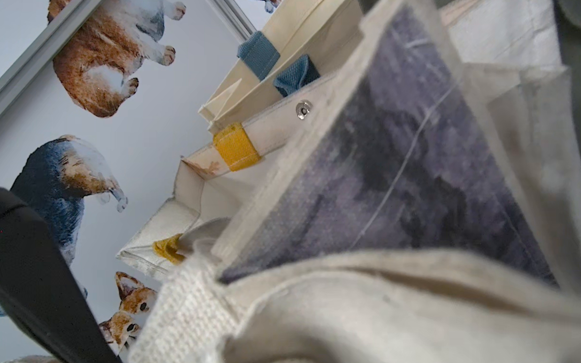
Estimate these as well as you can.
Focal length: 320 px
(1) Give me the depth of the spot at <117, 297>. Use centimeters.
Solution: around 69.7 centimetres
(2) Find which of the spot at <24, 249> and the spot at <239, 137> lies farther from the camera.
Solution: the spot at <239, 137>
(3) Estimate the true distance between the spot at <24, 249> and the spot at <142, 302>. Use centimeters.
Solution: around 72.2 centimetres
